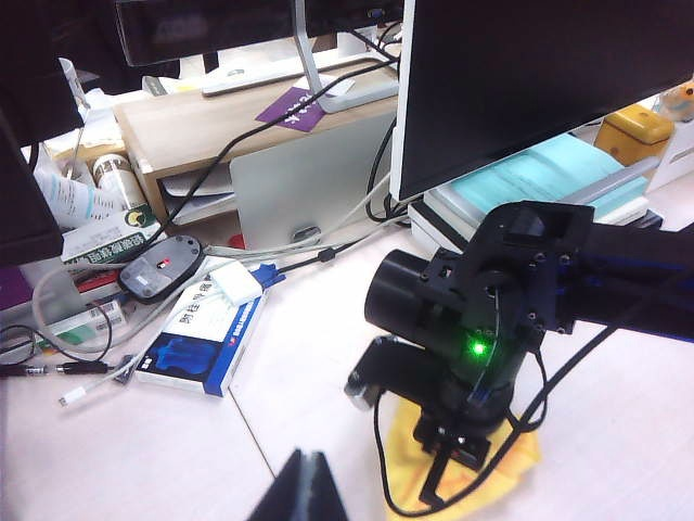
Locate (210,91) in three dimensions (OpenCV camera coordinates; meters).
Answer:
(-0.227, -0.265, 0.770)

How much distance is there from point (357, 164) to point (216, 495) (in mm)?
436

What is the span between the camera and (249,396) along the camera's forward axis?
20.92 inches

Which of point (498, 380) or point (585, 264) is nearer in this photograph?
point (585, 264)

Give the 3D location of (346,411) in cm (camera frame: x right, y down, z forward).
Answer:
(-1.0, 15.8, 51.9)

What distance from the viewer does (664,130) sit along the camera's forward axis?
707 millimetres

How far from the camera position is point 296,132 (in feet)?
2.226

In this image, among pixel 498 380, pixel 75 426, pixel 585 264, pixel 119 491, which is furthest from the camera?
pixel 75 426

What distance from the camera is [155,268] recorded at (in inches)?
23.90

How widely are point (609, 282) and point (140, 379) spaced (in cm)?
47.4

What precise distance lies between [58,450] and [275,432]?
212 millimetres

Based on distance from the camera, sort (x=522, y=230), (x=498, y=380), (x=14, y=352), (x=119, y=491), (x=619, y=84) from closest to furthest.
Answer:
1. (x=522, y=230)
2. (x=498, y=380)
3. (x=119, y=491)
4. (x=14, y=352)
5. (x=619, y=84)

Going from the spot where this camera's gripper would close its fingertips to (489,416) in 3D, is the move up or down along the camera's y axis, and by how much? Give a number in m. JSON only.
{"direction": "down", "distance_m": 0.079}

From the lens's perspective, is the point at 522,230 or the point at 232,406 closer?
the point at 522,230

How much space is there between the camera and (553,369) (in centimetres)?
56.2

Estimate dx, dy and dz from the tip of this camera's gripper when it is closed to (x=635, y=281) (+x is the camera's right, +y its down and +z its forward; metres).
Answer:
(0.151, -0.028, 0.156)

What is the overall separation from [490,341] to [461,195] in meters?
0.350

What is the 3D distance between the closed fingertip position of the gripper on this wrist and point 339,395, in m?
0.452

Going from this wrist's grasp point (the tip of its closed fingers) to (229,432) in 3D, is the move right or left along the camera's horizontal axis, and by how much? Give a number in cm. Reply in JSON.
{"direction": "left", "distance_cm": 12.0}

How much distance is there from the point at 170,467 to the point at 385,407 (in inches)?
8.60

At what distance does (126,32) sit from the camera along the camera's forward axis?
58.8 cm

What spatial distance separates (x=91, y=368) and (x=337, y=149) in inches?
15.36

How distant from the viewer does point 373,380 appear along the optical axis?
41.9 cm

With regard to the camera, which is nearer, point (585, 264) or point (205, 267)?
point (585, 264)

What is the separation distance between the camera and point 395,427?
49.3 cm

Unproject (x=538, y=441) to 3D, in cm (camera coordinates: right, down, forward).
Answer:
(18.3, 18.0, 49.7)

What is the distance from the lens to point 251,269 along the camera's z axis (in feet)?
2.068
